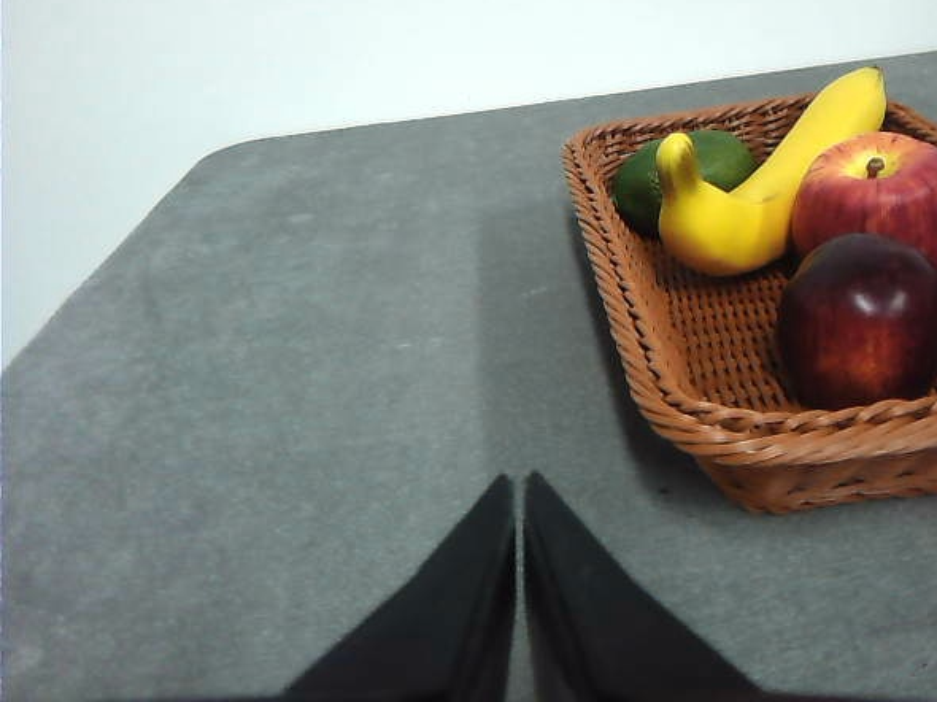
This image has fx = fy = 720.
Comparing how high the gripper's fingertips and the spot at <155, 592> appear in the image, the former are higher.
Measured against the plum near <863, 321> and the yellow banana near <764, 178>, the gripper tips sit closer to the plum.
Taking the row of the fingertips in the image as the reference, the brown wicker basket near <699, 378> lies above it.
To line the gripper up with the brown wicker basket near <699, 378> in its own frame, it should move 0.076 m to the right and 0.061 m down.
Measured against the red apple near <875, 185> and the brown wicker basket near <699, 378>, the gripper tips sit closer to the brown wicker basket.
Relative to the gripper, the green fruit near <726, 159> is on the right.
